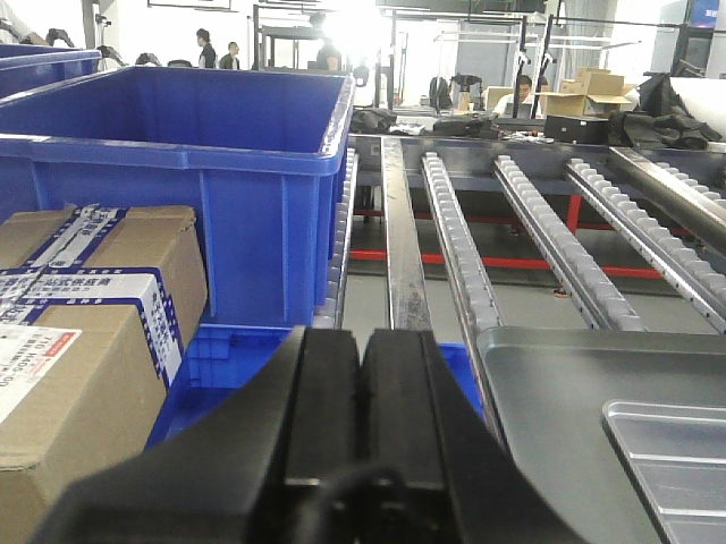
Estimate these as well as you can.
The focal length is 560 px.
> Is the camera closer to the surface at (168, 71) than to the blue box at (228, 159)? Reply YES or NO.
NO
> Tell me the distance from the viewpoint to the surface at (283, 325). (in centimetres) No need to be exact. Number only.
51
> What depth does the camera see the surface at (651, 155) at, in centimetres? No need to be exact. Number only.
103
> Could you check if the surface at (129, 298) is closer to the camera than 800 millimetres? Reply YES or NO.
YES
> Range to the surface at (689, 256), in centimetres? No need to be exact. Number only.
72
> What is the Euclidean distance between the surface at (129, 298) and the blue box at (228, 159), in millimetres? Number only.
127
